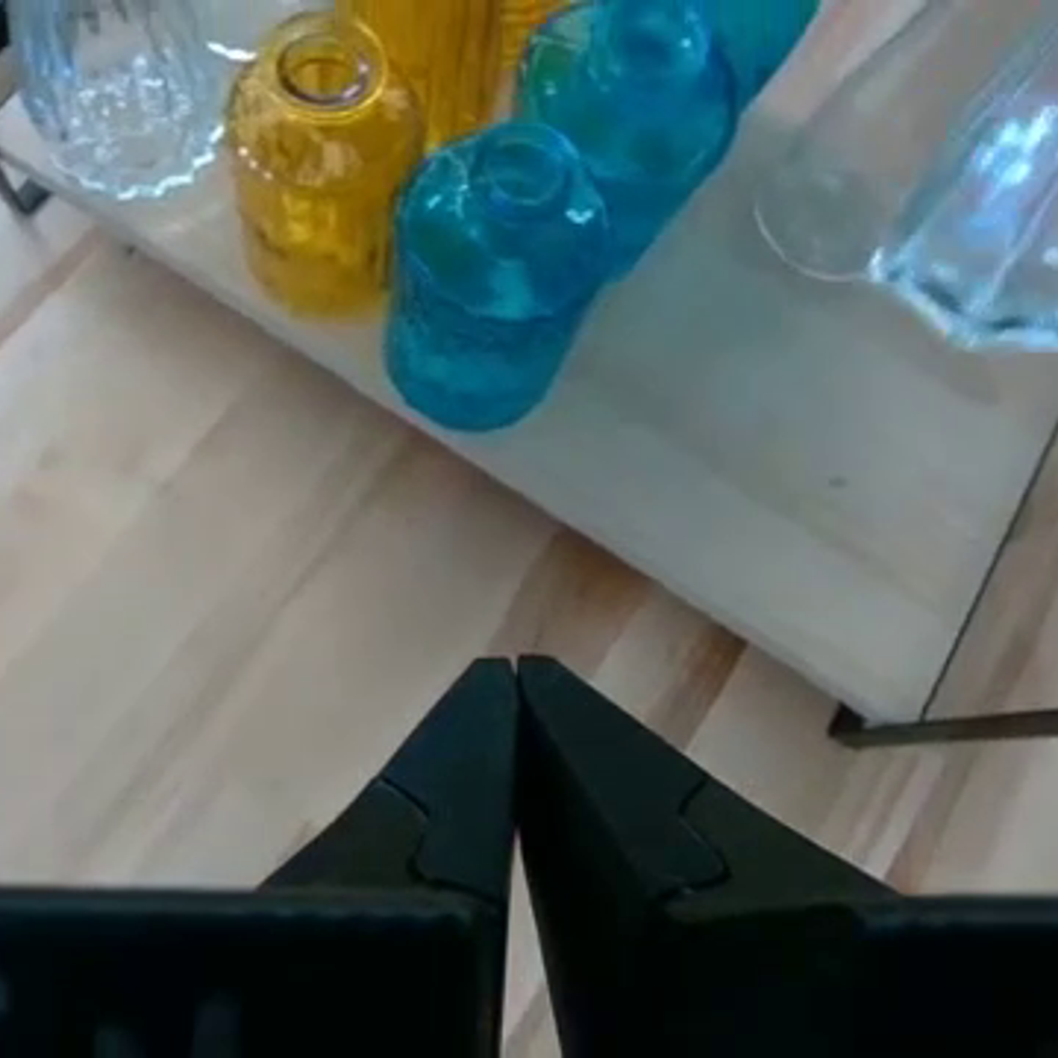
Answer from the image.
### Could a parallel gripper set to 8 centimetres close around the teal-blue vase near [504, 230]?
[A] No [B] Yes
[B] Yes

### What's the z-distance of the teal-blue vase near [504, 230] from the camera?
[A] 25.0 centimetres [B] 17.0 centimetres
[A] 25.0 centimetres

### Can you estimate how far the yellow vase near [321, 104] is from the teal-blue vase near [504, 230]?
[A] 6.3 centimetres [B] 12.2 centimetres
[A] 6.3 centimetres

